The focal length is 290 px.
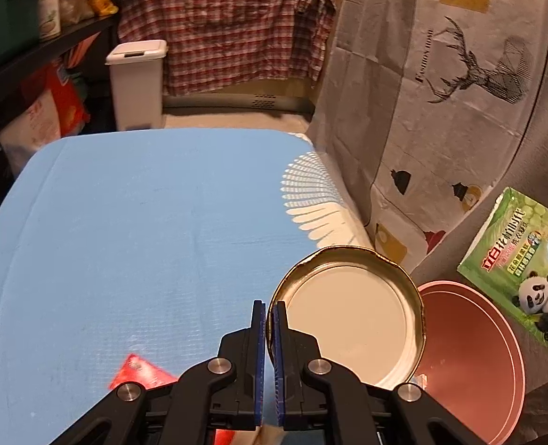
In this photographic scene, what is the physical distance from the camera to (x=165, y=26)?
83.4 centimetres

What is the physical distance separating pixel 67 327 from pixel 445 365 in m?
0.556

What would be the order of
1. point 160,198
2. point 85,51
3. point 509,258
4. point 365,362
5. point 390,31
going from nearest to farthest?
1. point 365,362
2. point 509,258
3. point 160,198
4. point 390,31
5. point 85,51

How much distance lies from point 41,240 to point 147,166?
174mm

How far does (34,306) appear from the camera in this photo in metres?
0.194

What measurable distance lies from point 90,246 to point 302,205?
0.819 ft

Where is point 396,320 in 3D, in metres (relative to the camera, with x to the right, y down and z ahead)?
(0.061, 0.048, 0.128)

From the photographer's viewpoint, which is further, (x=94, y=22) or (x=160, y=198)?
(x=94, y=22)

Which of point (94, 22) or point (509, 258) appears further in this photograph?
point (94, 22)

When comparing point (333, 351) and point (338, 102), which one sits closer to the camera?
point (333, 351)

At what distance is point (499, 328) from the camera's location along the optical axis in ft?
1.051

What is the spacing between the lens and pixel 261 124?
3.903 feet

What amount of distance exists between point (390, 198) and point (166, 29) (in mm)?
960

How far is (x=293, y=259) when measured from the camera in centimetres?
29.4

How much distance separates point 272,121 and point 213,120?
10.17 inches

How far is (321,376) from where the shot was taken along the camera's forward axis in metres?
0.072

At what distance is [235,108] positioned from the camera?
49.28 inches

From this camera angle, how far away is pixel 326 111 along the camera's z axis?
1027 mm

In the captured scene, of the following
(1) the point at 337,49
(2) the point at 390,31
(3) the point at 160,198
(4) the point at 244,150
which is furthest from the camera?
(1) the point at 337,49

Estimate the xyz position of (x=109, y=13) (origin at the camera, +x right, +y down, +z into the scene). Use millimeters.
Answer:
(-568, -743, 694)

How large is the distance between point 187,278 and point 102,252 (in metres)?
0.095

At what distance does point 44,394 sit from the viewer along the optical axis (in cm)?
14.5

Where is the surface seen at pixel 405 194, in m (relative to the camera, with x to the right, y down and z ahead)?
(0.306, -0.067, 0.627)
